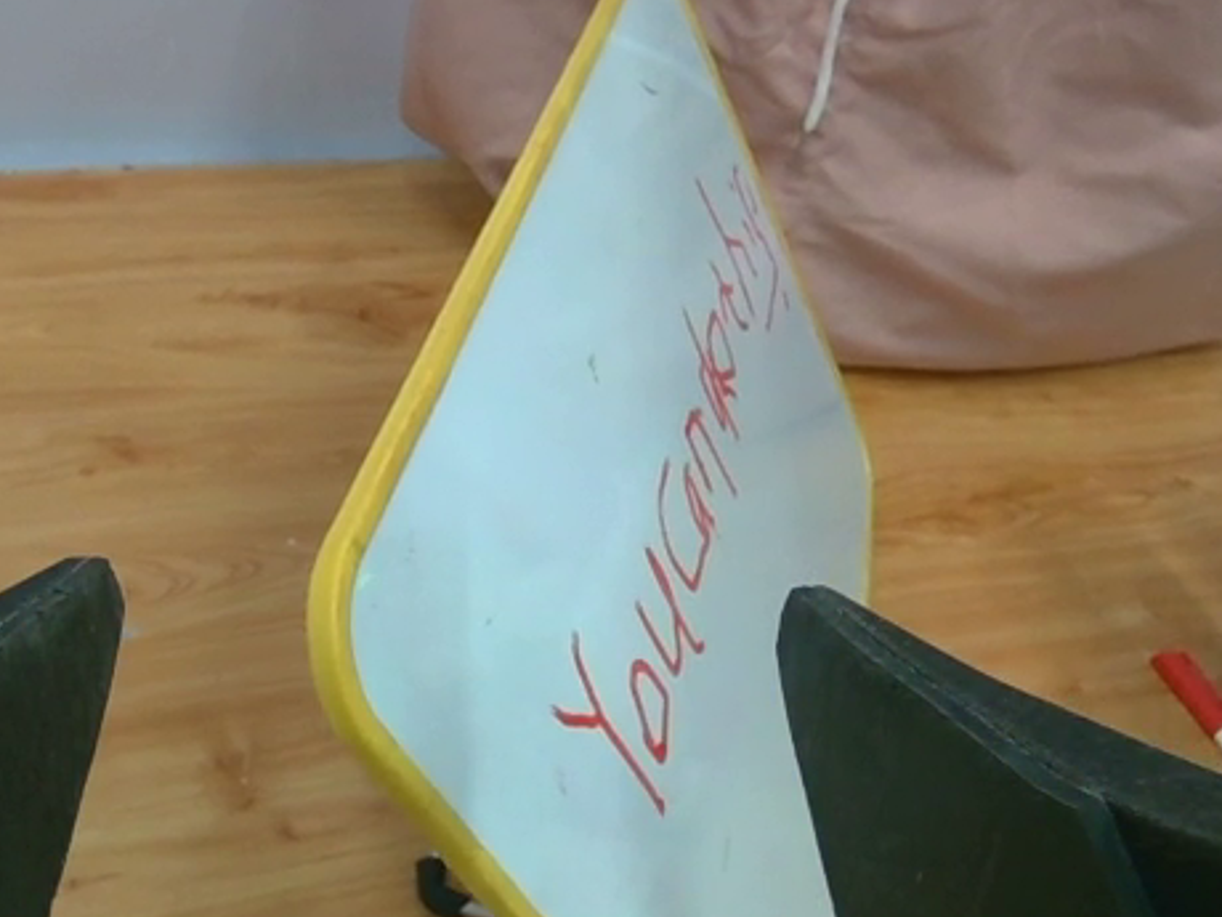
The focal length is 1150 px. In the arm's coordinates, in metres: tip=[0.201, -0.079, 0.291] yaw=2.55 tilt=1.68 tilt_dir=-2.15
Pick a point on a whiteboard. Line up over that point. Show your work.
Whiteboard: at (614, 479)
Spot straight below the gripper: below the image
Error right in the image ≈ 0.051 m
Error up in the image ≈ 0.116 m
Image right, in the arm's axes = (cos(yaw), sin(yaw)) = (cos(2.55), sin(2.55)) = (-0.830, 0.558)
Image up, in the arm's axes = (-sin(yaw), cos(yaw)) = (-0.558, -0.830)
Move = error right × image right + error up × image up = 0.051 × (-0.830, 0.558) + 0.116 × (-0.558, -0.830) = (-0.107, -0.068) m
New position = tip + move = (0.201, -0.079) + (-0.107, -0.068) = (0.094, -0.147) m
Length of the move = √((-0.107)² + (-0.068)²) = 0.127 m
Lined up before moving (within 0.02 m)? 0.127 ≥ 0.02, so no
